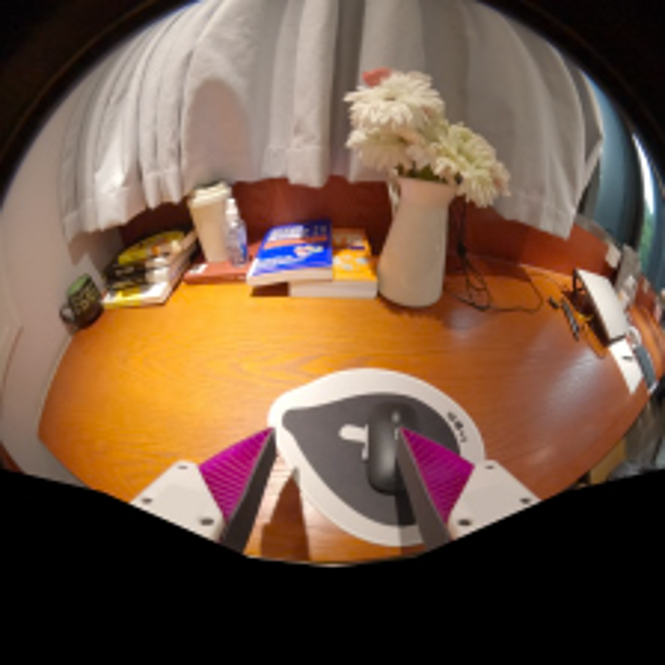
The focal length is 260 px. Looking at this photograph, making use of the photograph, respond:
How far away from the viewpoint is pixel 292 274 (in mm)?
416

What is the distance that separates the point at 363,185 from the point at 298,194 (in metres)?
0.14

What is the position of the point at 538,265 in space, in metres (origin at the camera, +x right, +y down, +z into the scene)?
(0.650, -0.208, 0.603)

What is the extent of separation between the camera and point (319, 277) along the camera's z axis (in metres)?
0.42

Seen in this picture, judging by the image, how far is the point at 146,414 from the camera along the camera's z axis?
0.27 meters

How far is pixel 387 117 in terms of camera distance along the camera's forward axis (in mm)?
198

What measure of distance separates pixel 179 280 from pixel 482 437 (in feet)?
2.04

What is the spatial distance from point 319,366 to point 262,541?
0.23m

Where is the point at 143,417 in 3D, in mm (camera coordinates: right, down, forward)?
(-260, 117, 270)

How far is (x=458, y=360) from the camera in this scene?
35.5 centimetres

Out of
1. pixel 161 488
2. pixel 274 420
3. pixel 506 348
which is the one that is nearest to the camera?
pixel 161 488

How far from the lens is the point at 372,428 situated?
0.834 feet

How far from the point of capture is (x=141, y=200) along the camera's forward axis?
1.027ft

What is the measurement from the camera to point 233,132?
1.086 ft

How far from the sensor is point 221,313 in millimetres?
418

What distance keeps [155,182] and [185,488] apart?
1.509ft

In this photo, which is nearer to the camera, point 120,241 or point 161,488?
point 161,488

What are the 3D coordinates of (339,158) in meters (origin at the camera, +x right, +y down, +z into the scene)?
(0.013, -0.324, 0.409)

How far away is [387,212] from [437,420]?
1.515ft

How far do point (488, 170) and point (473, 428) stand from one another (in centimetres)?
32.0

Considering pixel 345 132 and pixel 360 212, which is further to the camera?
pixel 360 212

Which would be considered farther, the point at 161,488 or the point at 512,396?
the point at 512,396

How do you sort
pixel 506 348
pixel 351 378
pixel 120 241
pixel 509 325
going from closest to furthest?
pixel 351 378 < pixel 506 348 < pixel 509 325 < pixel 120 241
